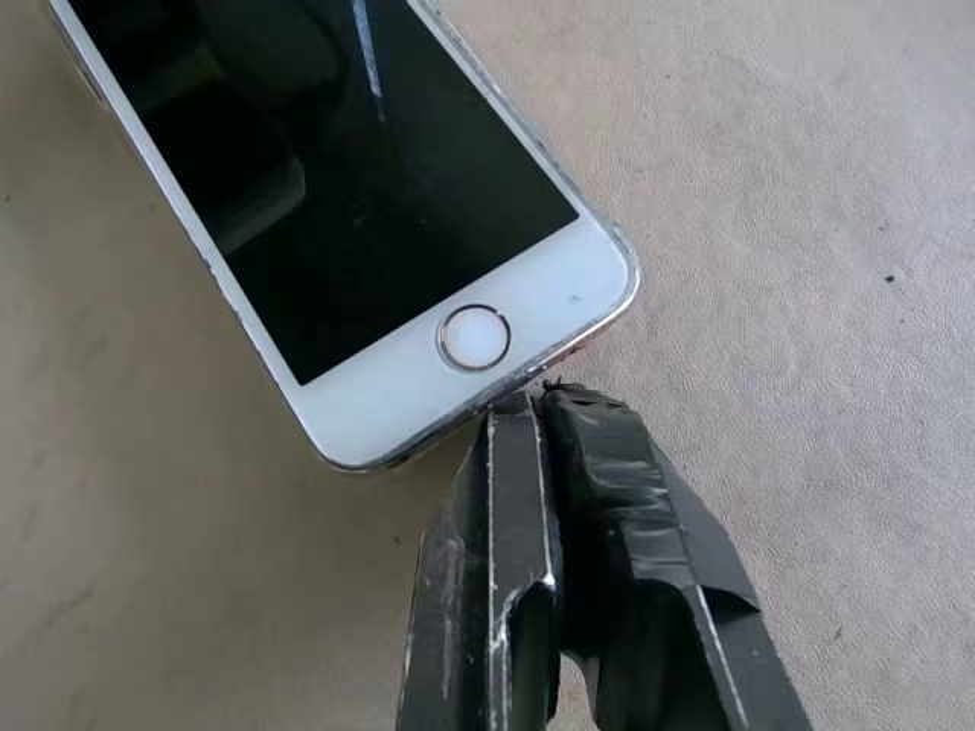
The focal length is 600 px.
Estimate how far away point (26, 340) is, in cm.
11.7
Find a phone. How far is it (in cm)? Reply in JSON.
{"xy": [407, 259], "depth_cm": 9.6}
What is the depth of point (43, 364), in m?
0.12
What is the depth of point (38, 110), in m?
0.12
